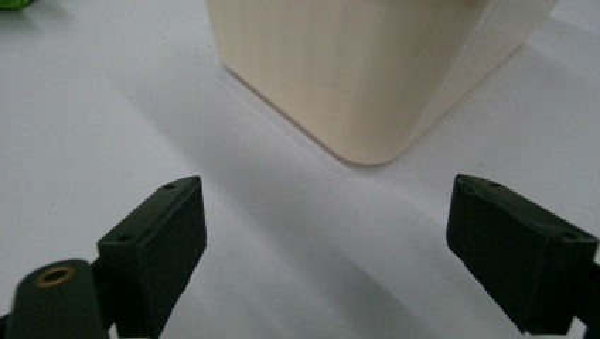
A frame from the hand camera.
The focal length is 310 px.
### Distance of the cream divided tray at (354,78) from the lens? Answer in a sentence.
The z-distance from the camera to the cream divided tray at (354,78) is 11.4 cm.

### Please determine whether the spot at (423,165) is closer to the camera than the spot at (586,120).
yes

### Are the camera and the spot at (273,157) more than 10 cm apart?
yes

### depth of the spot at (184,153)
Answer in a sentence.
As far as I can tell, the spot at (184,153) is 15.6 cm from the camera.

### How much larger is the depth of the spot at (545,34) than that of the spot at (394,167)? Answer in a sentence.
Behind the spot at (394,167), at a greater camera distance, sits the spot at (545,34), by 10.3 cm.

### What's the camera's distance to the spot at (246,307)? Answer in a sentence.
The camera sees the spot at (246,307) at a depth of 11.8 cm.

